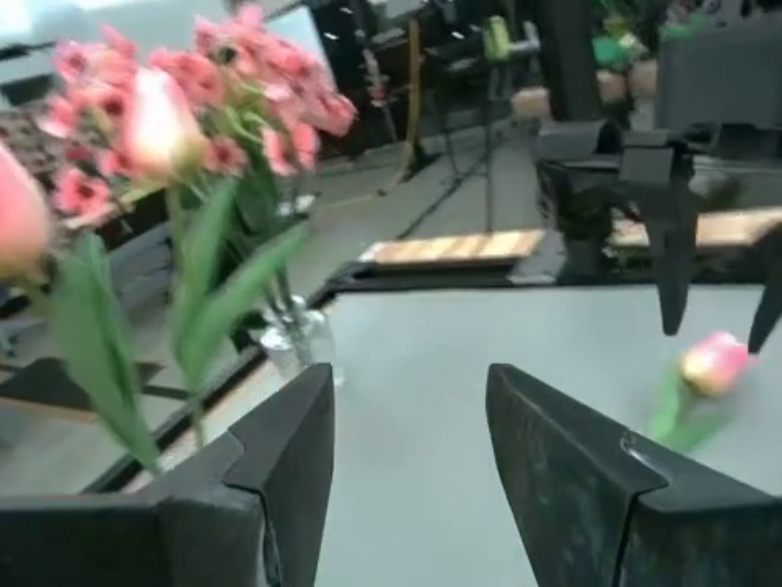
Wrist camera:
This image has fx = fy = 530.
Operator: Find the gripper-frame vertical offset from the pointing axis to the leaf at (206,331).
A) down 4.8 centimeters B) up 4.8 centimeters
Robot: A)
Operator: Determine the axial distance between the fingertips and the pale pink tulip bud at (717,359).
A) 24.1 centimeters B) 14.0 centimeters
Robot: A)
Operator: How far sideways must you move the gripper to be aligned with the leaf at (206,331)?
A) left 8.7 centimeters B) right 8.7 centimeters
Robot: A)
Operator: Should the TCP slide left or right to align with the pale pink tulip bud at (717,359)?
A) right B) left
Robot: A)
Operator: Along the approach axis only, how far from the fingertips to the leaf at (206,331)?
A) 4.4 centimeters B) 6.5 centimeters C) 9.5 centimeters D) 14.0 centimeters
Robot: D)
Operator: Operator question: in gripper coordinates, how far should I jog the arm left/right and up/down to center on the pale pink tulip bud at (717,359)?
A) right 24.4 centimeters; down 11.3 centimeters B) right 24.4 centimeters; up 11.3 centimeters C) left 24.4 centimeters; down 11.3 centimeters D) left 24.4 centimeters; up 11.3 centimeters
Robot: A)
